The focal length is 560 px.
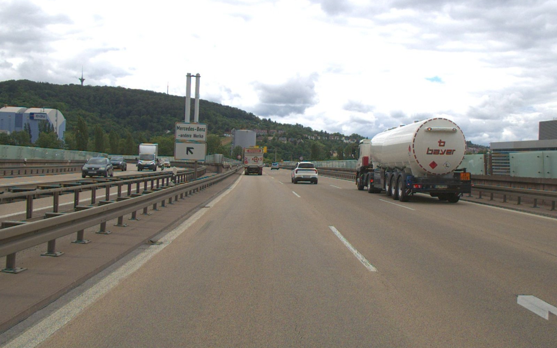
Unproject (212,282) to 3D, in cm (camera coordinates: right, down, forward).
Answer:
(-87, 135, 741)

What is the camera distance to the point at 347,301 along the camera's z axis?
6.46 m

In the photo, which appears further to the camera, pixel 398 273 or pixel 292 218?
pixel 292 218

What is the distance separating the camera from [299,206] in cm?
1988

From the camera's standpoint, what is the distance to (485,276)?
7939 millimetres

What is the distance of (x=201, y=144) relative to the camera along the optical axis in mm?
28906

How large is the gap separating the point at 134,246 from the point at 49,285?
3243 millimetres

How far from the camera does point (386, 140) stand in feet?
90.8

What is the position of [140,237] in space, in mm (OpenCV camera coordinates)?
(-2667, 1173, 10974)

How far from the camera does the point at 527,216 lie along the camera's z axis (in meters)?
17.4

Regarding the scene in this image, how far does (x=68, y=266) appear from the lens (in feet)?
25.6

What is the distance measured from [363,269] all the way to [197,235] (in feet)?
15.3

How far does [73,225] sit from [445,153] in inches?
656

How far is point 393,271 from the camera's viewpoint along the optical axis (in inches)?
324

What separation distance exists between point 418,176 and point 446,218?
624 cm

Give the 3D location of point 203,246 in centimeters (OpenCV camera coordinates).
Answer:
(-142, 130, 1071)

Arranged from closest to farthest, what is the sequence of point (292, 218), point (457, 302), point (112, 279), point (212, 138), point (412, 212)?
1. point (457, 302)
2. point (112, 279)
3. point (292, 218)
4. point (412, 212)
5. point (212, 138)

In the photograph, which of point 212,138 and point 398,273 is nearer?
point 398,273

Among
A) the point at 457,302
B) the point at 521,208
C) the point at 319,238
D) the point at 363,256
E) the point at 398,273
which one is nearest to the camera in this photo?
the point at 457,302

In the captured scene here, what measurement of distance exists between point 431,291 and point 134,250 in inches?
206

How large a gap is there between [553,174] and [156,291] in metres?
19.1

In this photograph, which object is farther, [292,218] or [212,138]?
[212,138]

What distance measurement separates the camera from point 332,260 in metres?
9.21
